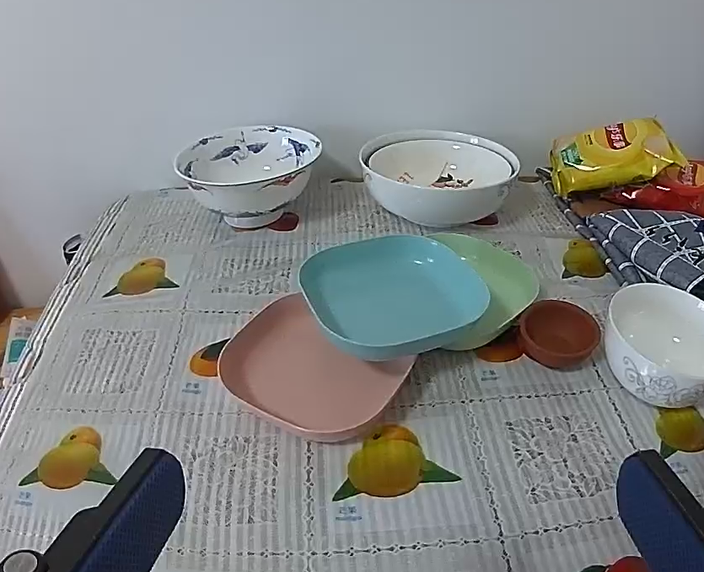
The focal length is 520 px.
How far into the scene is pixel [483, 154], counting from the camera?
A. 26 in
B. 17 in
A
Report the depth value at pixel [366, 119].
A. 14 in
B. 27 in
B
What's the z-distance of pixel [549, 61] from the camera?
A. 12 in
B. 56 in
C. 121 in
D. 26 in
D
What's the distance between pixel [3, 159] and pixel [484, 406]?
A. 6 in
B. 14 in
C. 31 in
C
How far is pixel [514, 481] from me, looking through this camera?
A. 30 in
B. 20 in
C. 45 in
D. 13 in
D
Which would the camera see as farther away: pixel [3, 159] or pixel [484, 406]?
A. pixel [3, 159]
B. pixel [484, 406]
A
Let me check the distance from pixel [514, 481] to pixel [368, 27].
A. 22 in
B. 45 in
A
